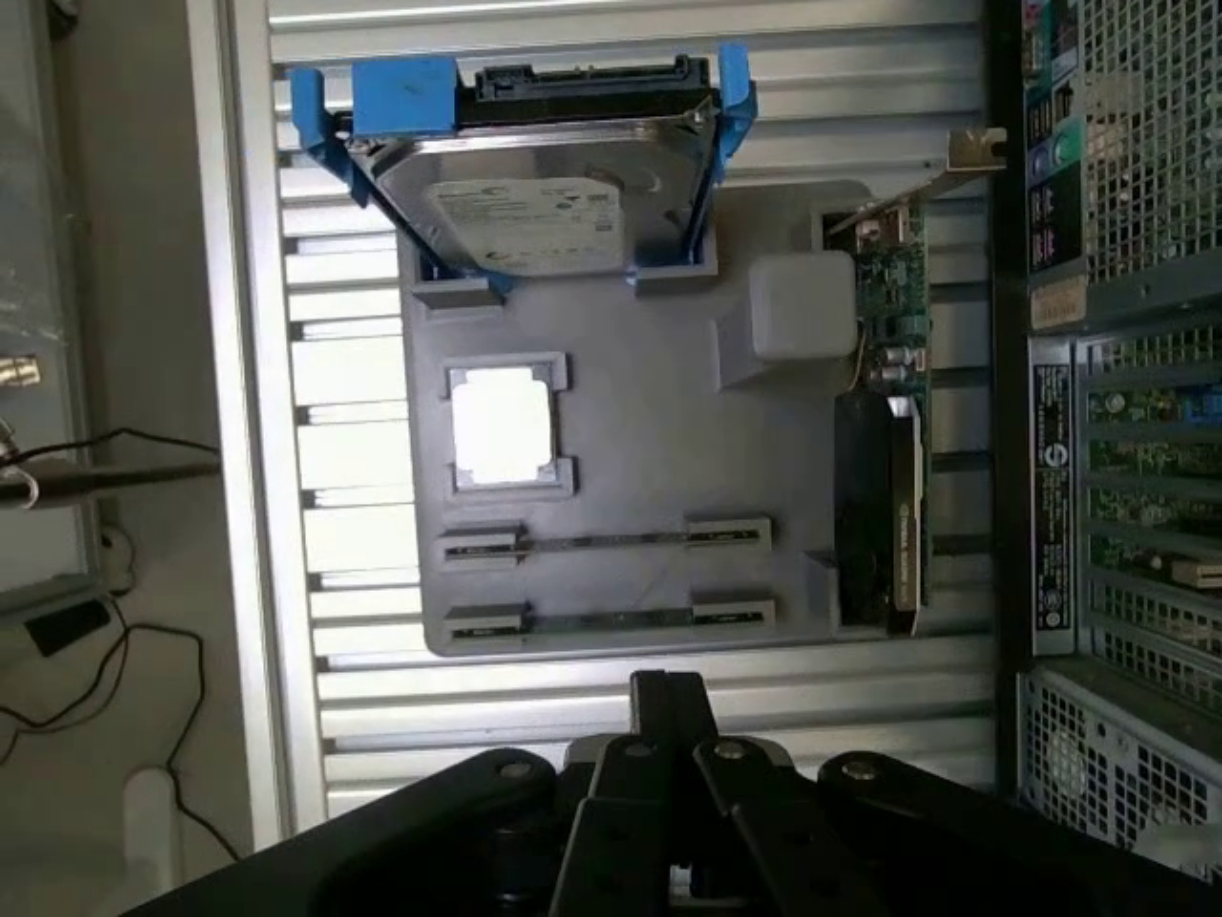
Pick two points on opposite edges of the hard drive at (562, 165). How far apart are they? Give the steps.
Actual span ~ 11.0 cm
Edge pixels: (338, 175), (723, 159)
Span in the image = sqrt((723 - 338)**2 + (175 - 159)**2) = 385 px
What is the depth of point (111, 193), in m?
1.194
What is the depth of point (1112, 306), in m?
0.273
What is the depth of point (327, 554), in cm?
35.6
